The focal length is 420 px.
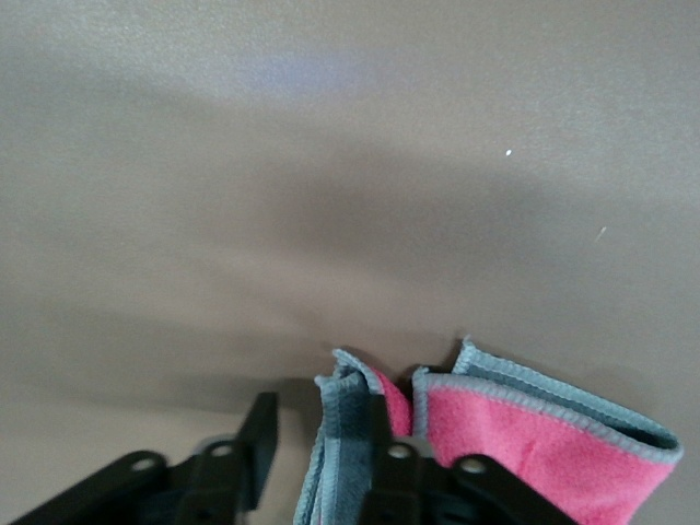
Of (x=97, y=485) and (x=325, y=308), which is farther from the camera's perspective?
(x=325, y=308)

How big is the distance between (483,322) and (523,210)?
0.151 ft

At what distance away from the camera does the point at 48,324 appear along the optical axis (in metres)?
0.156

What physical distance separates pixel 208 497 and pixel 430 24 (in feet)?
0.477

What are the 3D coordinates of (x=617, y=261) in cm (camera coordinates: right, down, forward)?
(10.4, -0.1, 16.4)

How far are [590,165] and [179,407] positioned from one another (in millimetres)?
183

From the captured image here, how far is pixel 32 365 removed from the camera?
161 millimetres

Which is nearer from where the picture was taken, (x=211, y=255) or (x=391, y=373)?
(x=211, y=255)

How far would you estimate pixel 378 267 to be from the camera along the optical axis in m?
0.158

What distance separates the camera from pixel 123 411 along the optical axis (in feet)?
0.557

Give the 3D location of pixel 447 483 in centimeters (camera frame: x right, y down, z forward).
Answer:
(2.5, 5.7, 11.0)

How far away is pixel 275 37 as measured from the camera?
0.132 m

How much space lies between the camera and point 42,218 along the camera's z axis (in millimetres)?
144

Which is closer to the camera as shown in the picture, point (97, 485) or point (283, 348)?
point (97, 485)

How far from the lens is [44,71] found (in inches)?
5.13

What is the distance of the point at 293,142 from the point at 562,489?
187 mm

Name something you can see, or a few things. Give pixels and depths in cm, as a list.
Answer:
- towel (525, 439): 18.1 cm

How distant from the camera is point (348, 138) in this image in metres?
0.143
